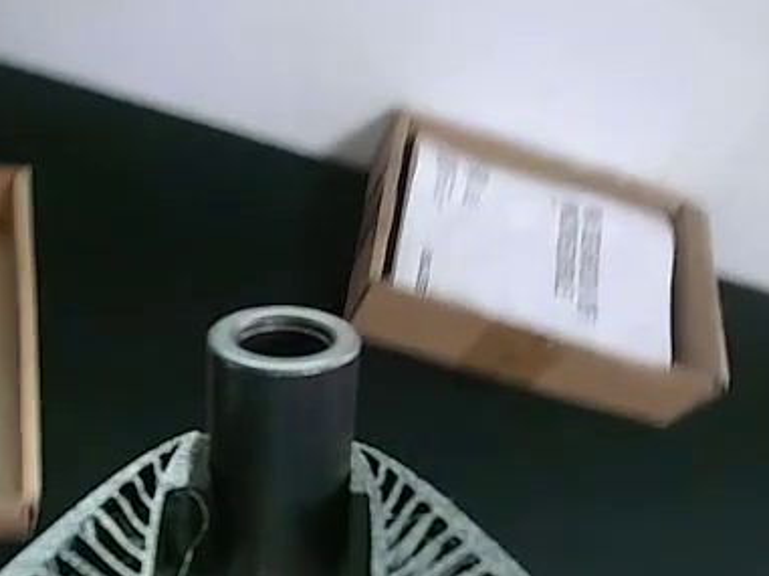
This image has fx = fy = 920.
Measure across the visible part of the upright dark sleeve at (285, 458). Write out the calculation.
Physical size ≈ 1.9 cm
Edge pixels: (211, 458), (349, 459)
Apparent size = √((349 − 211)² + (459 − 458)²) = 138 px
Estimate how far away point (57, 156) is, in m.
0.479
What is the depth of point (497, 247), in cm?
46.8
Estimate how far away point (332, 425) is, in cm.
12.0
